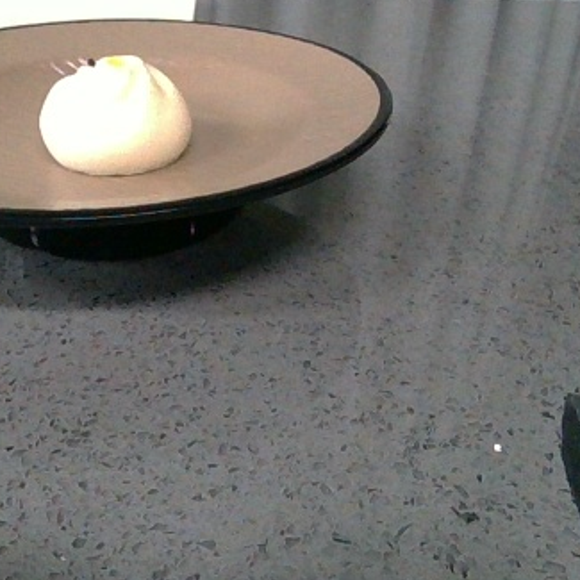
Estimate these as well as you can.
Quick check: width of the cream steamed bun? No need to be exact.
About 6 centimetres.
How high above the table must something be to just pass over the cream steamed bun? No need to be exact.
About 6 centimetres.
